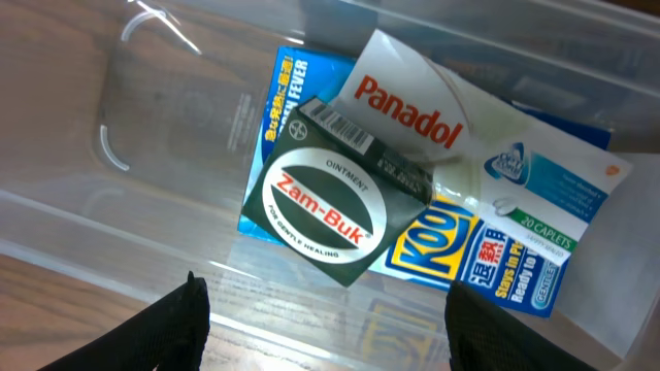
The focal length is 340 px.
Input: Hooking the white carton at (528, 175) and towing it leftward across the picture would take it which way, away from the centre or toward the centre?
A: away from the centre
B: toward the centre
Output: B
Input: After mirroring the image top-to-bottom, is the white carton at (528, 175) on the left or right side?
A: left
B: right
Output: B
